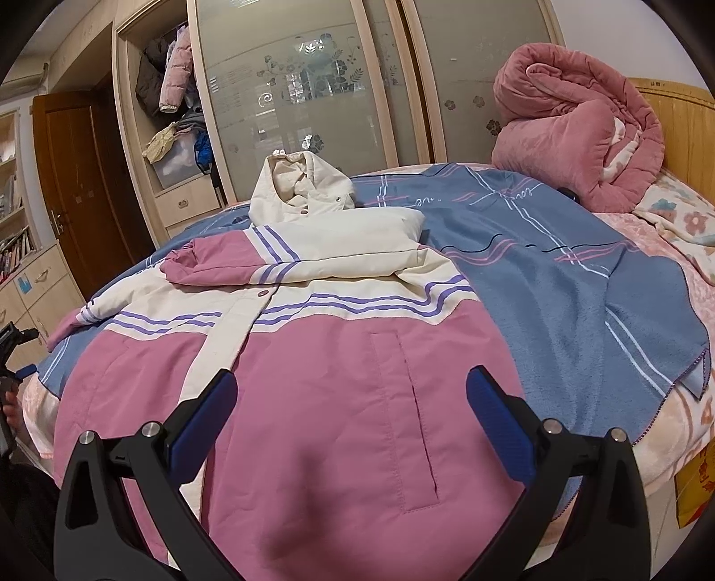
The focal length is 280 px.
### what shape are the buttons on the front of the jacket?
round

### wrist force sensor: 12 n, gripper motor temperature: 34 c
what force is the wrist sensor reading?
12 n

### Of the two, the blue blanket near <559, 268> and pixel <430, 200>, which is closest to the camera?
blue blanket near <559, 268>

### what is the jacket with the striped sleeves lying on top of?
a blue blanket on the bed

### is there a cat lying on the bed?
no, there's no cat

